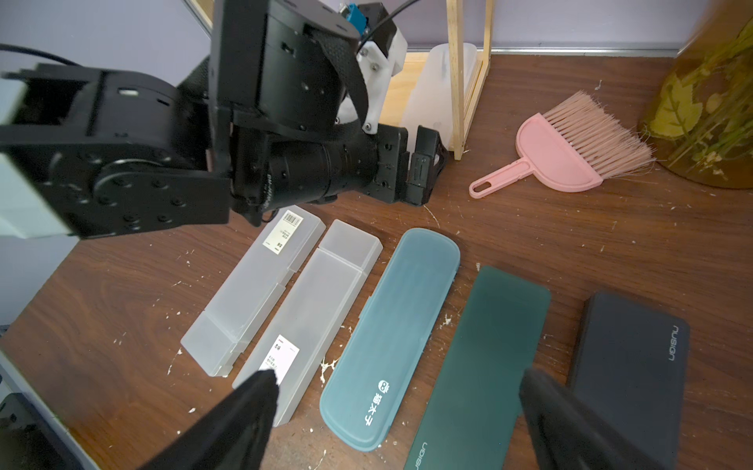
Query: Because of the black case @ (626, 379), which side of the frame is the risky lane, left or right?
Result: Right.
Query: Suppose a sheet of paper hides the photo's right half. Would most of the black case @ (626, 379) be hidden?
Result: Yes.
